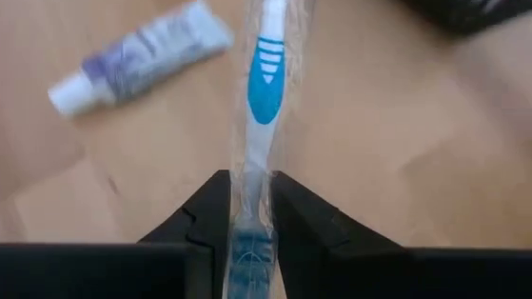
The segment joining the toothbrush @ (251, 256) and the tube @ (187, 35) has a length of 118 millimetres.
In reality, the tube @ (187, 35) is 29 millimetres wide.
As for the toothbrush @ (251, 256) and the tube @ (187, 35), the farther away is the tube.
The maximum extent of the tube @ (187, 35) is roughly 101 millimetres.
